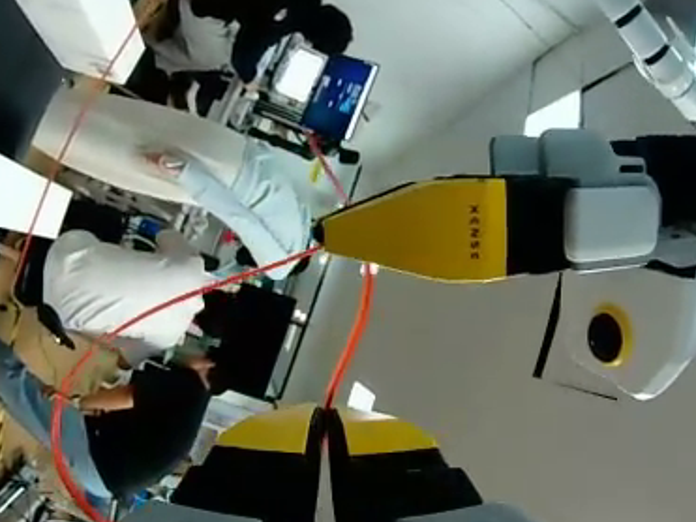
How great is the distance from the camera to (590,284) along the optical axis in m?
0.157

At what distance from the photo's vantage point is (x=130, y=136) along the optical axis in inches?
38.71

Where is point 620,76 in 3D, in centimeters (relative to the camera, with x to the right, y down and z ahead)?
(163.8, -105.2, 174.6)

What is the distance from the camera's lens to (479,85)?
3357 mm

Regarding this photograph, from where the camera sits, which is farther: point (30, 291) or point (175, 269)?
point (175, 269)

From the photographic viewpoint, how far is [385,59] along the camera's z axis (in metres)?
3.415

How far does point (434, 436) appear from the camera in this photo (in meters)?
2.465

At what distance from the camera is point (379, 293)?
14.751 feet

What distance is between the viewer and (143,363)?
1.450 m

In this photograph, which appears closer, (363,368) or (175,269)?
(175,269)

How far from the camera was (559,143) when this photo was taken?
0.332 ft

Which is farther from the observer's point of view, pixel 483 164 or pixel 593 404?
pixel 483 164

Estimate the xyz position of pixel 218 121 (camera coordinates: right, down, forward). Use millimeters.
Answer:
(-655, -707, 1845)

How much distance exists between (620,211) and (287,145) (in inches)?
136.92

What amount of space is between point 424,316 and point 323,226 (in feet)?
10.751

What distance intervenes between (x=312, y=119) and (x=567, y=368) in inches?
82.92

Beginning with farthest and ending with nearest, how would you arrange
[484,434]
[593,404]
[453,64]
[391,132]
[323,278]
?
[323,278]
[391,132]
[453,64]
[484,434]
[593,404]

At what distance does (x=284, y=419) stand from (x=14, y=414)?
166.7 cm

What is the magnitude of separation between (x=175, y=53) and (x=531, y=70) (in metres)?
2.711

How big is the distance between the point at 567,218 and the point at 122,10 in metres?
0.449

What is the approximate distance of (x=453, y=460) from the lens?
2171 mm

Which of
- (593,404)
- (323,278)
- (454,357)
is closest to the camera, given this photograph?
(593,404)

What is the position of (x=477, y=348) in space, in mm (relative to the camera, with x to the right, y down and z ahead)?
(842, 572, 2440)
